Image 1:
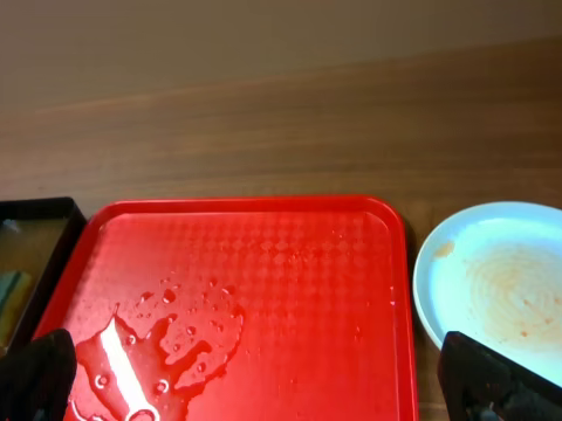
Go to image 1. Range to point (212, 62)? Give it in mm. About 651 mm
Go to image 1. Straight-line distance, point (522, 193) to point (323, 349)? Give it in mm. About 280 mm
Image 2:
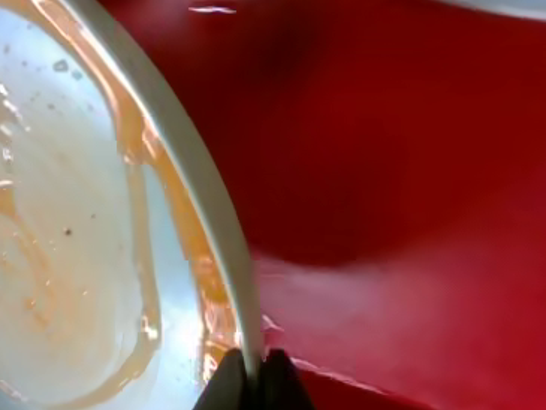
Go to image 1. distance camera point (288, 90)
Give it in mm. About 626 mm
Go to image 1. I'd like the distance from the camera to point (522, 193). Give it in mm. About 434 mm
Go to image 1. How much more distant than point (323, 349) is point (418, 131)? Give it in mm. About 151 mm
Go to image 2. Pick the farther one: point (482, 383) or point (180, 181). Point (482, 383)
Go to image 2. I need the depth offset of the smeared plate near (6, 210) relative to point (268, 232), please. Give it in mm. About -57 mm
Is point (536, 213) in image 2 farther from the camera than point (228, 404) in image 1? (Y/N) N
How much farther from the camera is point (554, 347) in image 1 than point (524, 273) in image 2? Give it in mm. 198 mm
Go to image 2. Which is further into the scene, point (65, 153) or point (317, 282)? Point (317, 282)
